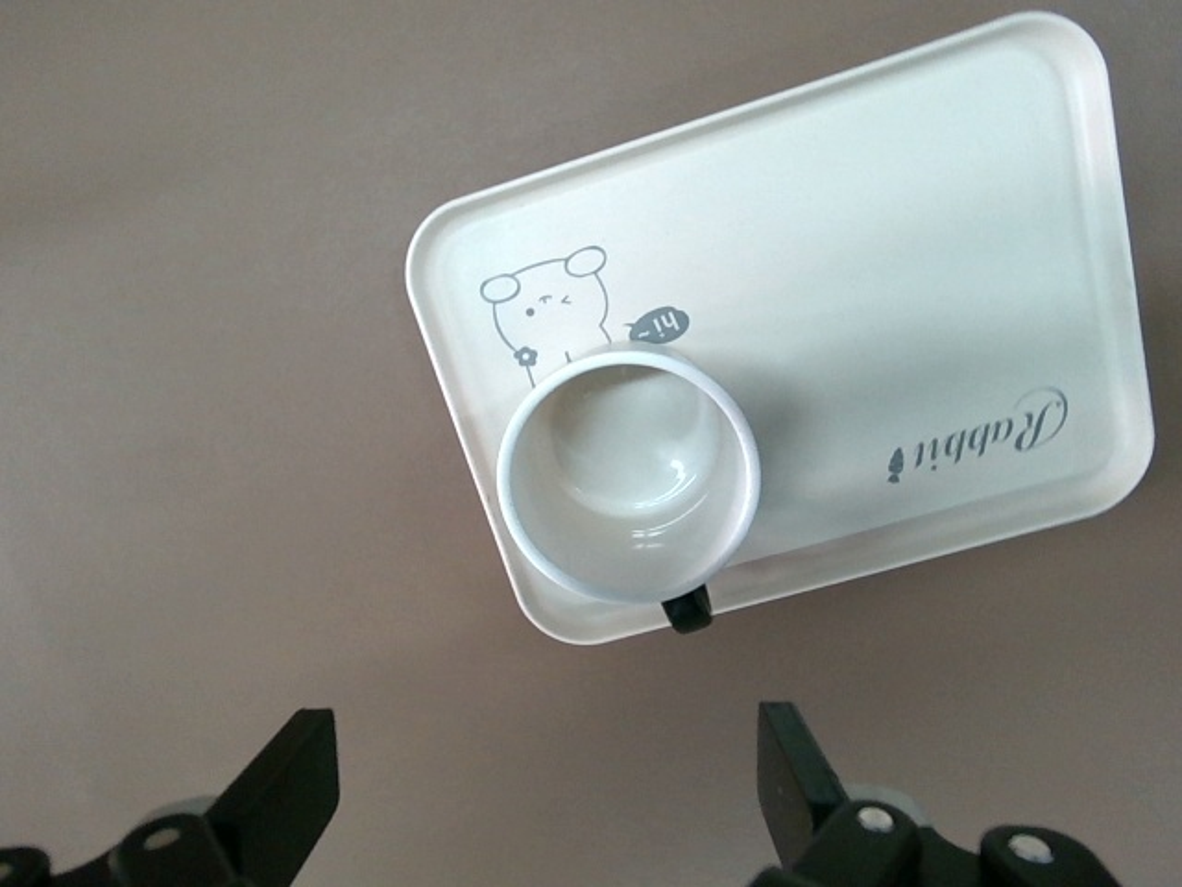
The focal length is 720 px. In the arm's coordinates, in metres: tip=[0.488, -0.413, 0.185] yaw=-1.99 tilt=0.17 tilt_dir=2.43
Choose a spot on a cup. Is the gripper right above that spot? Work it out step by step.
Cup: at (630, 461)
Where the gripper would land: (594, 483)
Error right in the image ≈ 0.017 m
Error up in the image ≈ 0.011 m
Image right, in the arm's axes = (cos(yaw), sin(yaw)) = (cos(-1.99), sin(-1.99)) = (-0.407, -0.913)
Image up, in the arm's axes = (-sin(yaw), cos(yaw)) = (0.913, -0.407)
Move = error right · image right + error up · image up = 0.017 · (-0.407, -0.913) + 0.011 · (0.913, -0.407) = (0.003, -0.020) m
Target = tip + move = (0.488, -0.413) + (0.003, -0.020) = (0.491, -0.433) m
Length of the move = √(0.003² + (-0.020)²) = 0.02022 m
Lined up (within 0.02 m)? 0.02022 ≥ 0.02, so no
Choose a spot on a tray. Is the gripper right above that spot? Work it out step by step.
Tray: at (883, 244)
Where the gripper would land: (594, 483)
Error right in the image ≈ 0.130 m
Error up in the image ≈ 0.108 m
Image right, in the arm's axes = (cos(yaw), sin(yaw)) = (cos(-1.99), sin(-1.99)) = (-0.407, -0.913)
Image up, in the arm's axes = (-sin(yaw), cos(yaw)) = (0.913, -0.407)
Move = error right · image right + error up · image up = 0.130 · (-0.407, -0.913) + 0.108 · (0.913, -0.407) = (0.046, -0.163) m
Target = tip + move = (0.488, -0.413) + (0.046, -0.163) = (0.534, -0.576) m
Length of the move = √(0.046² + (-0.163)²) = 0.169 m
Lined up (within 0.02 m)? 0.169 ≥ 0.02, so no
